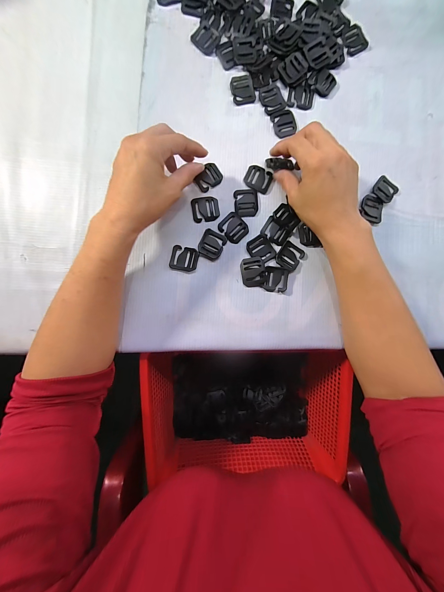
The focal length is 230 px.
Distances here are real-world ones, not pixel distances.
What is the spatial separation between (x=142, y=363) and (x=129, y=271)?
0.126 m

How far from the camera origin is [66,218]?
0.961 ft

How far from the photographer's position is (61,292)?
22.7 centimetres

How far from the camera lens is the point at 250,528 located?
18.3 centimetres

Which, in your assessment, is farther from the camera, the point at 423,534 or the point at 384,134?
the point at 384,134

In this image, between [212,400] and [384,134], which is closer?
[384,134]

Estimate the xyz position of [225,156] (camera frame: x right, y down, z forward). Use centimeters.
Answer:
(0.5, -18.6, 30.5)

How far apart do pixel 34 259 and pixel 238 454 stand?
1.391ft

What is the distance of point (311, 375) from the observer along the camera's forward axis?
42.3 centimetres

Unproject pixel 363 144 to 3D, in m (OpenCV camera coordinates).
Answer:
(0.191, -0.204, 0.309)

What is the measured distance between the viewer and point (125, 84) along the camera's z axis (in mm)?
304

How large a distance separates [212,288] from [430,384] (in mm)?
255

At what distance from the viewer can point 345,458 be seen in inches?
13.72

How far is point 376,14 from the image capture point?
1.058 ft

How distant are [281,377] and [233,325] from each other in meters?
0.194

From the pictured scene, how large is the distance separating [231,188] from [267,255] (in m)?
0.100

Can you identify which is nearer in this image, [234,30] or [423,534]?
[423,534]

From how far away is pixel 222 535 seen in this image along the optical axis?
0.179m

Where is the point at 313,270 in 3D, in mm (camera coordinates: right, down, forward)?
(121, -34, 302)

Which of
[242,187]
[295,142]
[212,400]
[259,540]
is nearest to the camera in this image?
[259,540]

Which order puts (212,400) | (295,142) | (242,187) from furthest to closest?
(212,400) > (242,187) > (295,142)

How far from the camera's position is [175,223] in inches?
11.69

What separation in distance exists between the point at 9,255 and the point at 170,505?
0.330 m
